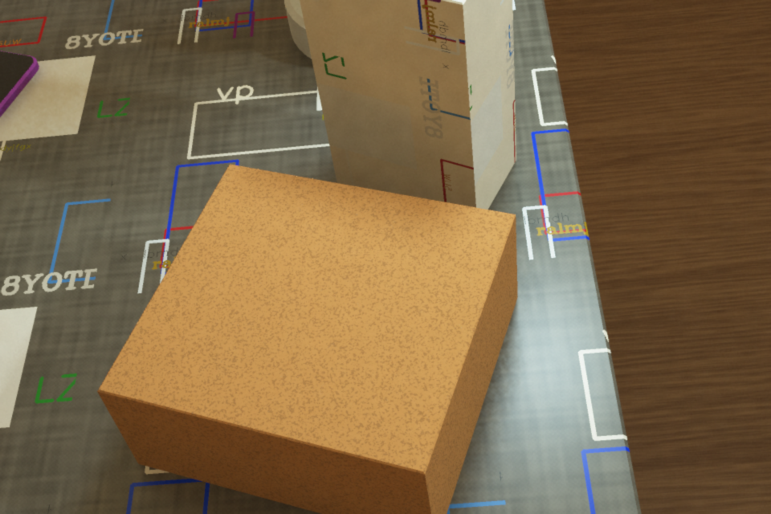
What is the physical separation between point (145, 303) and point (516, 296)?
0.22m

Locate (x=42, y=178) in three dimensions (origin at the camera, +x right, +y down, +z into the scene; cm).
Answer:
(-23.4, -5.3, 74.2)

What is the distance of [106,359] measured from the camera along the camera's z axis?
63.7 centimetres

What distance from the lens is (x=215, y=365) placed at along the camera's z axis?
21.04 inches

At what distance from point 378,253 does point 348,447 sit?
0.12 meters

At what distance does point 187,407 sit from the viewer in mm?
520

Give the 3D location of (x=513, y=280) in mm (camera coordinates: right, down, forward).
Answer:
(72, 13, 609)

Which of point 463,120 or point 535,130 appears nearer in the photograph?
point 463,120

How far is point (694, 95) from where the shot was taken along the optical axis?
176.8 cm

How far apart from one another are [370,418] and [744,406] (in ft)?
3.31

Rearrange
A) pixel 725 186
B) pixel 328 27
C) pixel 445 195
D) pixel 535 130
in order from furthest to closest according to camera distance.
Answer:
pixel 725 186 → pixel 535 130 → pixel 445 195 → pixel 328 27

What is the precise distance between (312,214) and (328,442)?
0.471ft

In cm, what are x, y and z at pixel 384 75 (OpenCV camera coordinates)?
(-0.1, -10.1, 60.7)

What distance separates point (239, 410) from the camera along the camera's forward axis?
516mm

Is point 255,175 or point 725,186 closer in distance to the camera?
point 255,175

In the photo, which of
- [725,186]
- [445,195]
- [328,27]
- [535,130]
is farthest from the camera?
[725,186]

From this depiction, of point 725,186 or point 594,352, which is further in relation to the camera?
point 725,186

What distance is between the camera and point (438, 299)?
54.6 cm

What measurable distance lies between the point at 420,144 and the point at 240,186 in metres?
0.11

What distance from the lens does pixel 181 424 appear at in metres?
0.53

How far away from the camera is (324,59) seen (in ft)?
2.04

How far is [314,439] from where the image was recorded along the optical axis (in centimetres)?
50.1

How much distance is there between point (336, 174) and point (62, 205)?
0.19m
